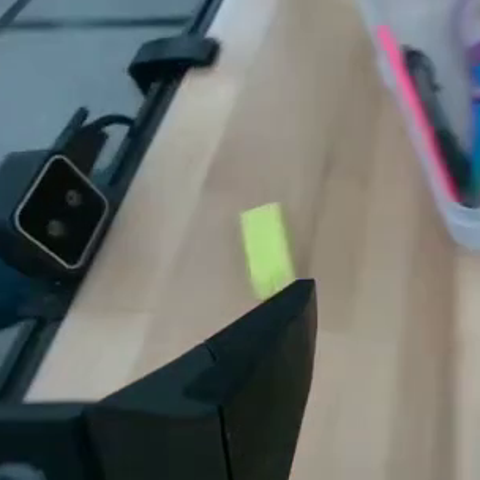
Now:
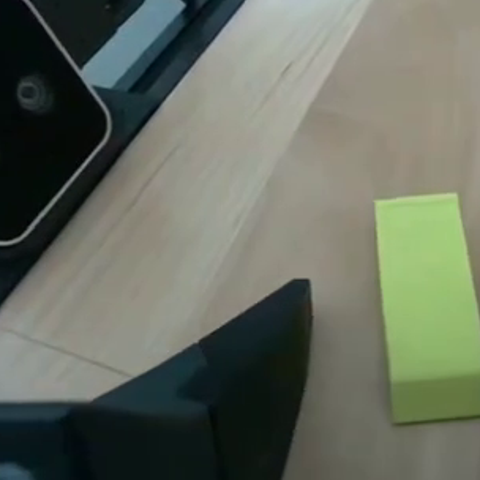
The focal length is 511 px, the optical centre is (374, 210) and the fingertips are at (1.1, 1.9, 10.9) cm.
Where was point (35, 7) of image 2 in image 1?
[69, 160]
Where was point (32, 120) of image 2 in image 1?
[73, 209]
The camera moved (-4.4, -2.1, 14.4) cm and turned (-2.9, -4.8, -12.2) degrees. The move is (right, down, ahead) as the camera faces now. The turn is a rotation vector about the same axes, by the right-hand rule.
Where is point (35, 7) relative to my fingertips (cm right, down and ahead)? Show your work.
Match in image 1: (69, 160)
Lens distortion: small
With the camera's turn undone = (69, 160) rotated by (2.9, 4.8, 12.2) degrees = (141, 80)
Disparity in x = 141 − 35 = 106 px
Pixels from centre = 141 − 374 = -233 px
Depth = (focal length × move right − pixels from centre × move ahead) ÷ disparity = (511 × (-4.4) − (-233) × 14.4) ÷ 106 = (-2248.4 − (-3355.2)) ÷ 106 = 1106.8 ÷ 106 = 10.4 cm
Right of the camera = (x − centre x) × depth ÷ focal length = (35 − 374) × 10.4 ÷ 511 = -6.9 cm
Down from the camera = (y − centre y) × depth ÷ focal length = (7 − 210) × 10.4 ÷ 511 = -4.1 cm
Offset = (right, down, depth) − fingertips = (-6.9, -4.1, 10.4) − (1.1, 1.9, 10.9) = (-8.0, -6.0, -0.5) cm
Between the fingers? no
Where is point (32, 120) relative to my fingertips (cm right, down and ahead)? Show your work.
Match in image 1: (73, 209)
Lens distortion: small
With the camera's turn undone = (73, 209) rotated by (2.9, 4.8, 12.2) degrees = (136, 127)
Disparity in x = 136 − 32 = 104 px
Pixels from centre = 136 − 374 = -238 px
Depth = (focal length × move right − pixels from centre × move ahead) ÷ disparity = (511 × (-4.4) − (-238) × 14.4) ÷ 104 = (-2248.4 − (-3427.2)) ÷ 104 = 1178.8 ÷ 104 = 11.3 cm
Right of the camera = (x − centre x) × depth ÷ focal length = (32 − 374) × 11.3 ÷ 511 = -7.6 cm
Down from the camera = (y − centre y) × depth ÷ focal length = (120 − 210) × 11.3 ÷ 511 = -2.0 cm
Offset = (right, down, depth) − fingertips = (-7.6, -2.0, 11.3) − (1.1, 1.9, 10.9) = (-8.7, -3.9, 0.4) cm
Between the fingers? no
